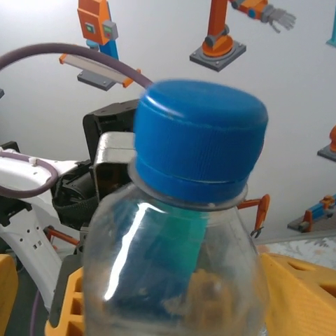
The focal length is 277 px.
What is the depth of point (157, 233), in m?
0.071
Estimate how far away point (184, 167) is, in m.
0.060
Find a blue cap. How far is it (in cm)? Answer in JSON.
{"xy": [198, 137], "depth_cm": 5.7}
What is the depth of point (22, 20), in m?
0.597
